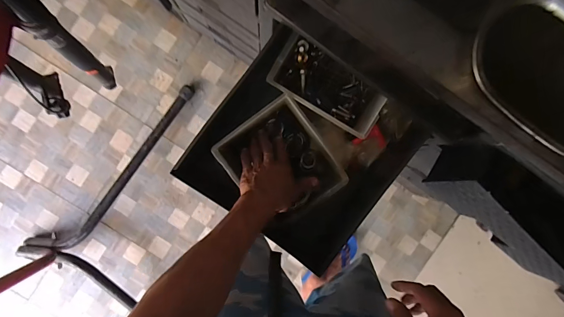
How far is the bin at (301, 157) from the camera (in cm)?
61.1
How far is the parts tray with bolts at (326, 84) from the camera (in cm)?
60.0
